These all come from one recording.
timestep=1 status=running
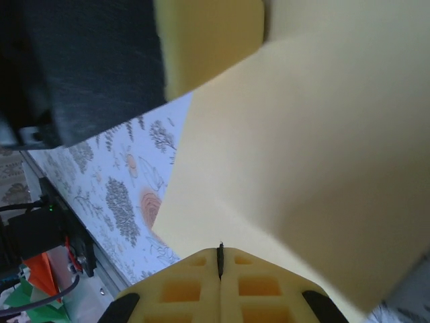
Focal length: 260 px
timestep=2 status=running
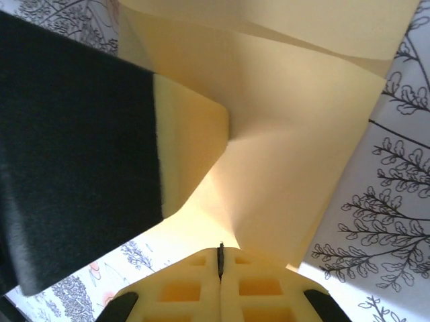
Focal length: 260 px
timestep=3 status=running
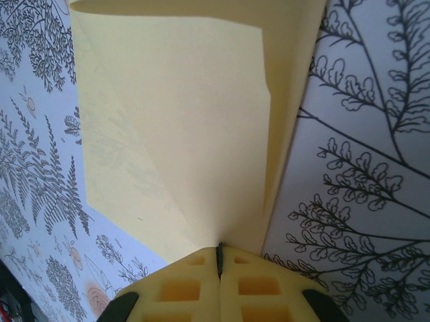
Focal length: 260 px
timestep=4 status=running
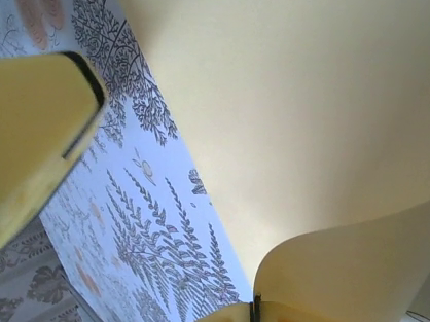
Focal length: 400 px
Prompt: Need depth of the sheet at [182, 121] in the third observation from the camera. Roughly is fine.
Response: Maybe 3 inches.

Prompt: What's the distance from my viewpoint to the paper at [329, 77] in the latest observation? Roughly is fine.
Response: I'd say 3 inches.

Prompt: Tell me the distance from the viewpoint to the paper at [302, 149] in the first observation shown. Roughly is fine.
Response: 3 inches from the camera.

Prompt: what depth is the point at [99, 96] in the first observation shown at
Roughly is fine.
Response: It's roughly 3 inches from the lens.

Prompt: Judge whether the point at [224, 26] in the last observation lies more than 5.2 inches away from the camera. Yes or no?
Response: No.

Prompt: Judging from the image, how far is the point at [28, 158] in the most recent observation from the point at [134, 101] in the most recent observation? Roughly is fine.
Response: Close to 3 inches.

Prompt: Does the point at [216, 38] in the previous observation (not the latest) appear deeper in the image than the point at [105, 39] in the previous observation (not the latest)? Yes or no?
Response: No.

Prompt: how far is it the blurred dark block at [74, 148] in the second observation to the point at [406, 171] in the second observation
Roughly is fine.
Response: About 3 inches apart.

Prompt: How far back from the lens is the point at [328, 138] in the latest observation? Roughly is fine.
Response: Depth: 3 inches.

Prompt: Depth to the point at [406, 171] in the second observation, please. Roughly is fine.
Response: The point at [406, 171] in the second observation sits about 3 inches away.

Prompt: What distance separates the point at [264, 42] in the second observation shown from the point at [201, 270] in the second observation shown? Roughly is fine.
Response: ~3 inches

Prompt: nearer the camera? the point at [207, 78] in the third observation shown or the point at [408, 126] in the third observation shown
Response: The closer one is the point at [408, 126] in the third observation shown.

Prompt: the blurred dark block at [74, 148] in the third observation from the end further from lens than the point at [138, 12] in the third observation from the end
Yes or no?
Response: No.

